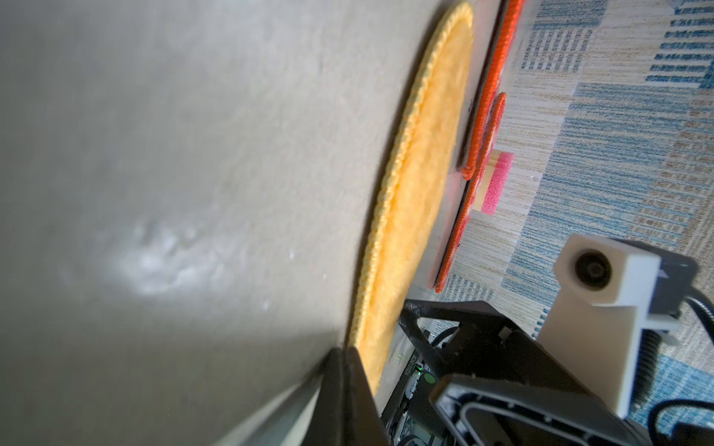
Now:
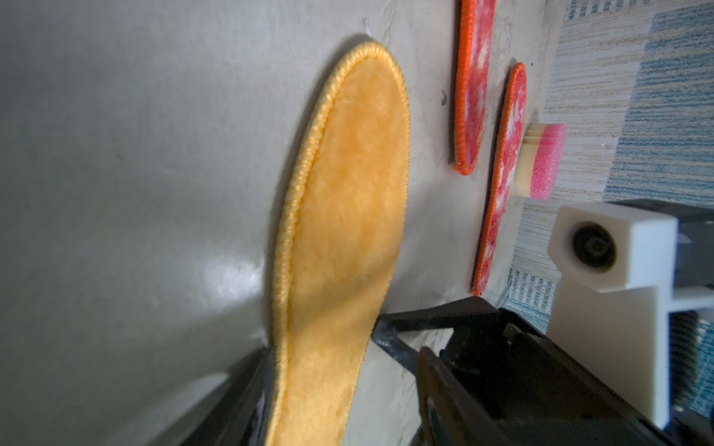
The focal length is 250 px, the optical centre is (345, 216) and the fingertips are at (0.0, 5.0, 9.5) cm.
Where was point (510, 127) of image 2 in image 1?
[489, 146]
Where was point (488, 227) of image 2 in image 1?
[457, 231]
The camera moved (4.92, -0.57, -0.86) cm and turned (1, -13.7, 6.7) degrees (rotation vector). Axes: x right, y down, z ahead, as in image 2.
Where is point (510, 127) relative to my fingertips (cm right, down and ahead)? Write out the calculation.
Same point in image 1: (489, 146)
Lens distortion: small
With the camera's turn undone = (489, 146) rotated by (-1, 13.7, -6.7) degrees = (570, 115)
Parallax in x = 570 - 510 = 60 px
Pixels from centre = 570 - 345 = 225 px
Depth = (focal length * move right - pixels from centre * move ahead) / parallax = (250 * 4.92 - 225 * (-0.86)) / 60 = (1230 - (-193.5)) / 60 = 1423.5 / 60 = 23.7 cm
Right of the camera ~ 15.7 cm
Down from the camera ~ -8.0 cm
Offset = (right, down, depth) - fingertips = (15.7, -8.0, 23.7) - (0.0, 5.0, 9.5) = (15.7, -13.0, 14.2) cm
Between the fingers? no
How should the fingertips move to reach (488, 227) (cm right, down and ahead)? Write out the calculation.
Same point in image 1: (457, 231)
Lens distortion: small
With the camera's turn undone = (457, 231) rotated by (-1, 13.7, -6.7) degrees = (541, 219)
Parallax in x = 541 - 488 = 53 px
Pixels from centre = 541 - 345 = 196 px
Depth = (focal length * move right - pixels from centre * move ahead) / parallax = (250 * 4.92 - 196 * (-0.86)) / 53 = (1230 - (-168.56)) / 53 = 1398.56 / 53 = 26.4 cm
Right of the camera = (x - centre x) * depth / focal length = (488 - 345) * 26.4 / 250 = 15.1 cm
Down from the camera = (y - centre y) * depth / focal length = (227 - 216) * 26.4 / 250 = 1.2 cm
Offset = (right, down, depth) - fingertips = (15.1, 1.2, 26.4) - (0.0, 5.0, 9.5) = (15.1, -3.8, 16.9) cm
Between the fingers? no
